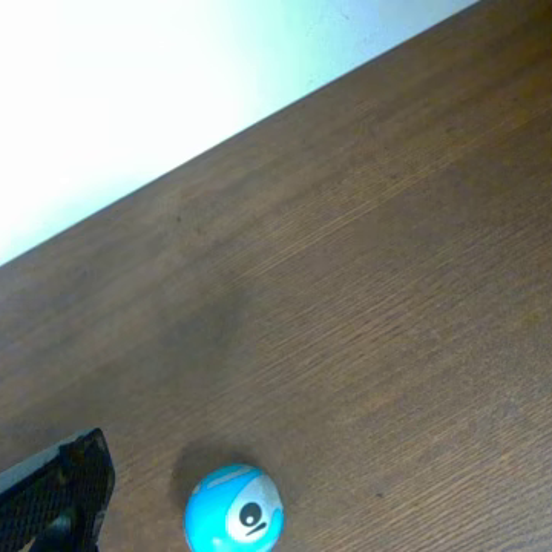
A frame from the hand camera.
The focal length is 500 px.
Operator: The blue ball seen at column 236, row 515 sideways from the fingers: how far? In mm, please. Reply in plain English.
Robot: To be in line with the blue ball seen at column 236, row 515, the fingertips should slide 65 mm left.
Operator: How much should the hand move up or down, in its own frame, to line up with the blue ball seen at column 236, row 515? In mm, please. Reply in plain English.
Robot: In the end effector's frame, the vertical correction needed to align with the blue ball seen at column 236, row 515 is 170 mm down.
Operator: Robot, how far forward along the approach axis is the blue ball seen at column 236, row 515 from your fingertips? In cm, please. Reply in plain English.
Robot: The gripper's remaining advance to be level with the blue ball seen at column 236, row 515 is 12.6 cm.
